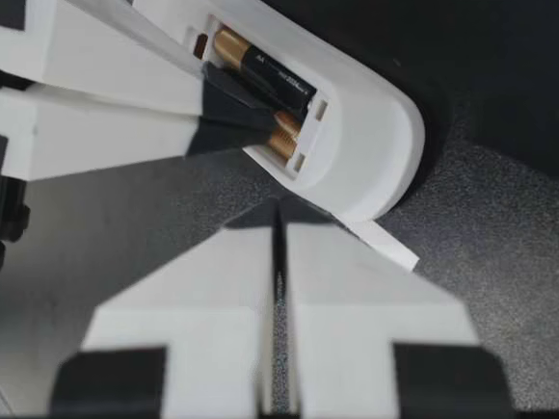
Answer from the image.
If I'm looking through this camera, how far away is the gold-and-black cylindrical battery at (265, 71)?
21.0 centimetres
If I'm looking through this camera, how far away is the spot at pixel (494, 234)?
18.6 centimetres
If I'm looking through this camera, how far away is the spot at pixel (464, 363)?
6.1 centimetres
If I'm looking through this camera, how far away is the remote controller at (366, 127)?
19.0 centimetres
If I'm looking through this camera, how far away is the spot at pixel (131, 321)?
6.8 centimetres
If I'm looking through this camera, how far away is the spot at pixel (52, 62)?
14.1 centimetres
